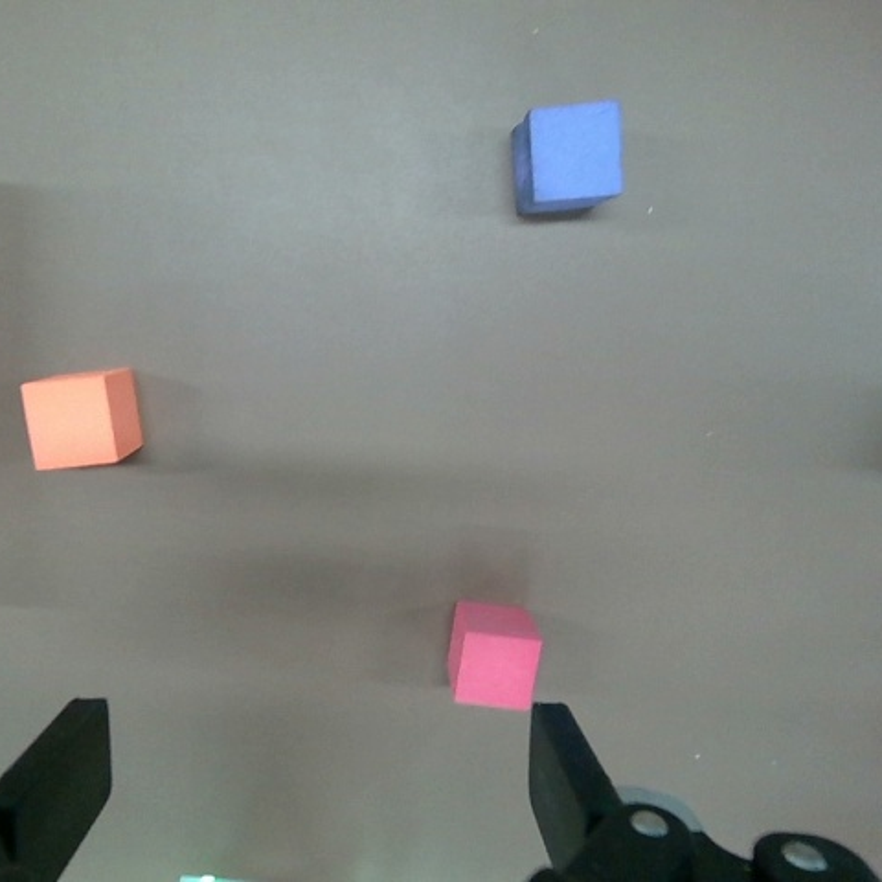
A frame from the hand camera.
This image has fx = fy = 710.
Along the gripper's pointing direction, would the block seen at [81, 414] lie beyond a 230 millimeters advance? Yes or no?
Yes.
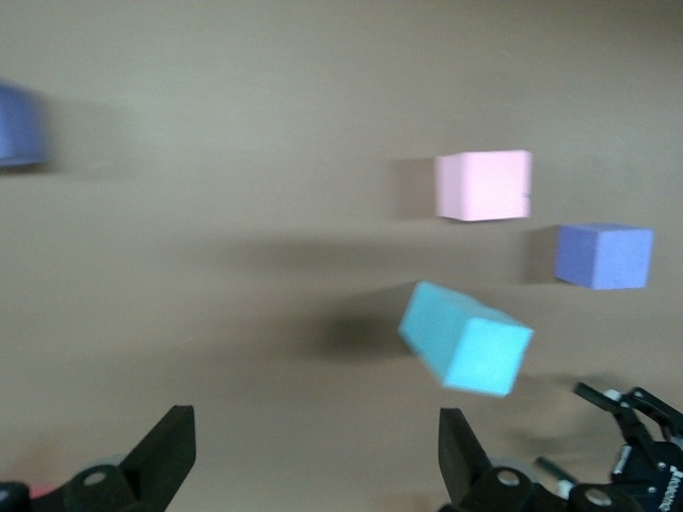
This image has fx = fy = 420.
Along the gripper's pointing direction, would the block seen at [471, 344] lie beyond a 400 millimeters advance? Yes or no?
No.
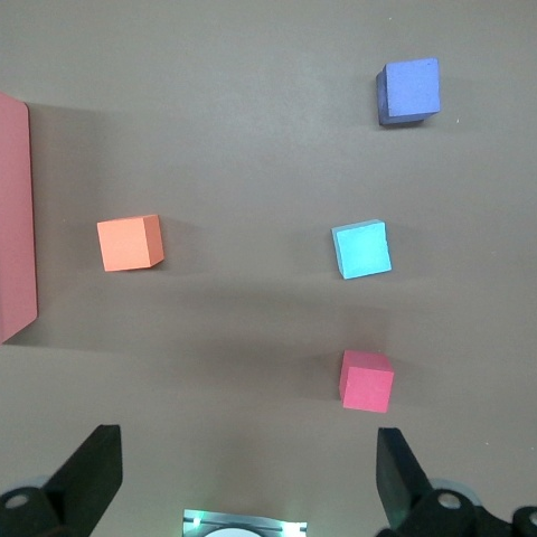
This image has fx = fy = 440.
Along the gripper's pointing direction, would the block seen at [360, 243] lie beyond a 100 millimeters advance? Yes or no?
Yes.
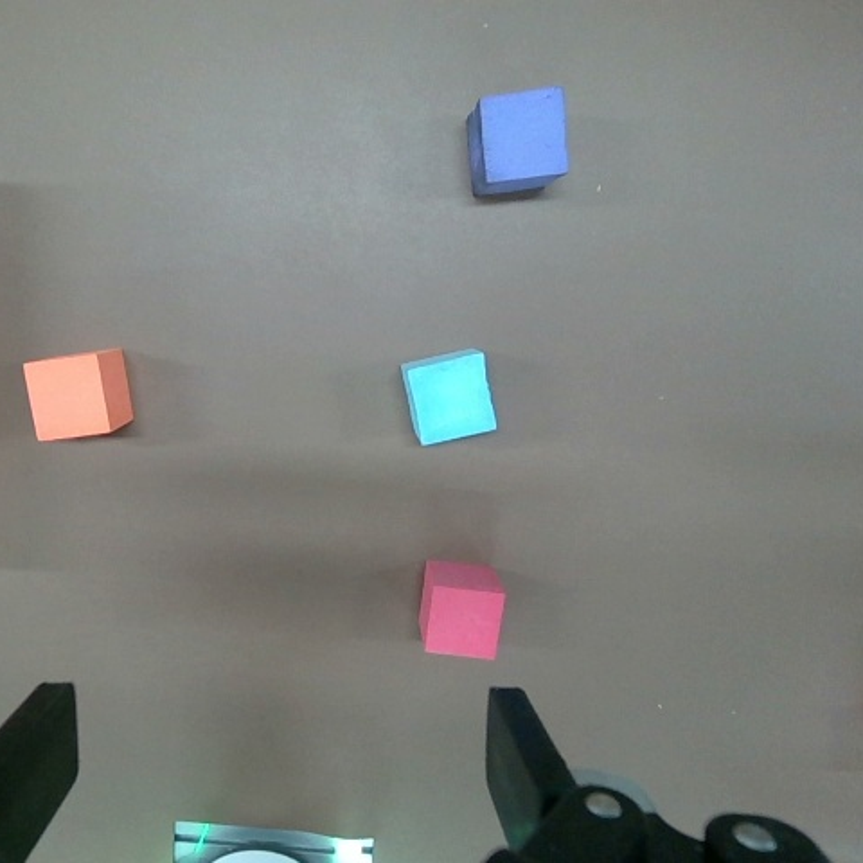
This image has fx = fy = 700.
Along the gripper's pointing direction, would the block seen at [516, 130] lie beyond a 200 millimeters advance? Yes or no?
Yes.
